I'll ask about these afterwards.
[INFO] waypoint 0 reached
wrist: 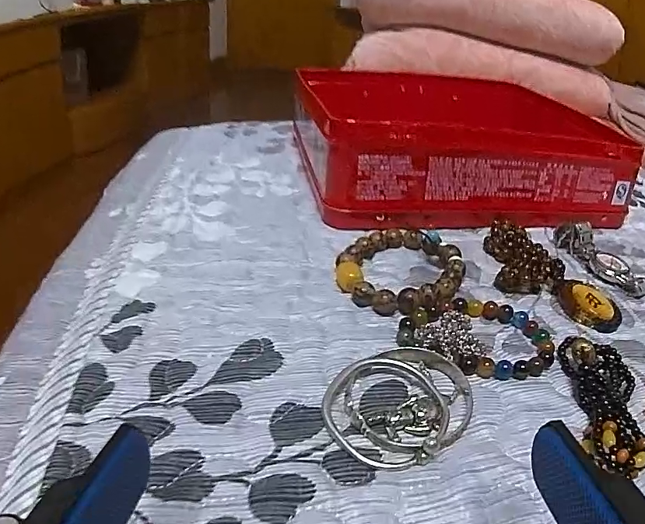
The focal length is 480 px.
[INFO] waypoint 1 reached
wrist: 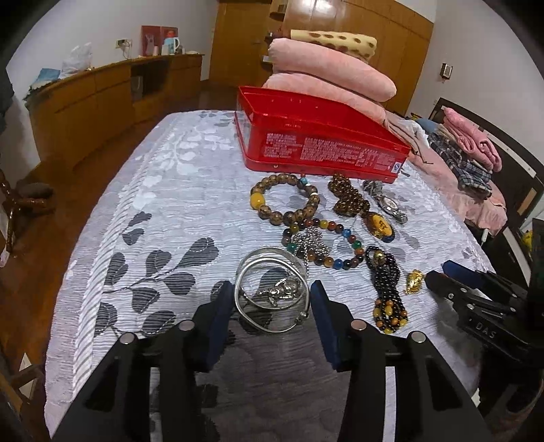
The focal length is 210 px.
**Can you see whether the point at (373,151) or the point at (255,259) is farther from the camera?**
Between the point at (373,151) and the point at (255,259), the more distant from the lens is the point at (373,151).

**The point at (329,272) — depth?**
The range from the camera to the point at (329,272) is 0.157 metres.

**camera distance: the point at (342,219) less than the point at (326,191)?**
yes

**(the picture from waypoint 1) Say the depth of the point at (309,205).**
In camera coordinates, the point at (309,205) has a depth of 0.194 metres.

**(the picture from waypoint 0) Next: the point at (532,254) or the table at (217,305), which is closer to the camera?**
Comparing the point at (532,254) and the table at (217,305), the smaller distance from the camera belongs to the table at (217,305).

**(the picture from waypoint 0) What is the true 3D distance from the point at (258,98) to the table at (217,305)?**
The real-world distance between the point at (258,98) and the table at (217,305) is approximately 2.785 metres.

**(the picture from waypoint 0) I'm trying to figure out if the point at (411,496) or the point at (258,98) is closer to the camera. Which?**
Out of the point at (411,496) and the point at (258,98), closest to the camera is the point at (411,496).

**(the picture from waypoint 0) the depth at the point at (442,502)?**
The point at (442,502) appears at a camera distance of 0.136 metres.

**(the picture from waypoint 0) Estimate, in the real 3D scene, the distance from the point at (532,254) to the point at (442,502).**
Straight-line distance, the point at (532,254) to the point at (442,502): 0.171 metres.

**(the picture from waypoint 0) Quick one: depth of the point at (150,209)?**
The point at (150,209) has a depth from the camera of 0.313 metres.

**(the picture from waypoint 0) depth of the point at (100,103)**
The camera is separated from the point at (100,103) by 1.807 metres.

